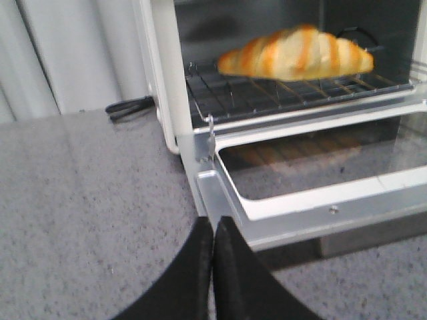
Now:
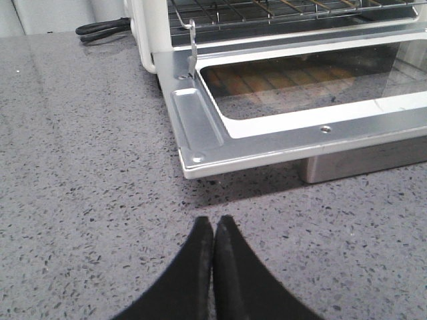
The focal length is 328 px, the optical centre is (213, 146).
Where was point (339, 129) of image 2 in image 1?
[346, 208]
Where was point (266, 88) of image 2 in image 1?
[279, 160]
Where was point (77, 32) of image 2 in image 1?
[106, 110]
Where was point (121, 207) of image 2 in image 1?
hidden
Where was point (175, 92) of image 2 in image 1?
[198, 175]
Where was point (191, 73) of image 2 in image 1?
[211, 155]
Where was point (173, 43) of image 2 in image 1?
[194, 126]
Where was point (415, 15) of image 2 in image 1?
[412, 87]
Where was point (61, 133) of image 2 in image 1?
[97, 212]
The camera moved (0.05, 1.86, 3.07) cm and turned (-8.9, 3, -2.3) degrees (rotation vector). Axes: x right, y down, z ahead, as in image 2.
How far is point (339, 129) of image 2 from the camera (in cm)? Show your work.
Match in image 1: (346, 208)
Lens distortion: small
Corrected for the turn = (346, 208) rotated by (8.9, -3, 2.3) degrees = (323, 160)
Shift in y = 160 - 129 = 31 px
Pixels from centre = 160 - 146 = 14 px
Depth = (focal length * move down - pixels from centre * move ahead) / shift = (328 * 1.86 - 14 * 3.07) / 31 = (610.08 - 42.98) / 31 = 567.1 / 31 = 18.3 cm
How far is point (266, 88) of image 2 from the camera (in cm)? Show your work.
Match in image 1: (279, 160)
Lens distortion: small
Corrected for the turn = (279, 160) rotated by (8.9, -3, 2.3) degrees = (262, 111)
Shift in y = 111 - 88 = 23 px
Pixels from centre = 111 - 146 = -35 px
Depth = (focal length * move down - pixels from centre * move ahead) / shift = (328 * 1.86 - (-35) * 3.07) / 23 = (610.08 - (-107.45)) / 23 = 717.53 / 23 = 31.2 cm
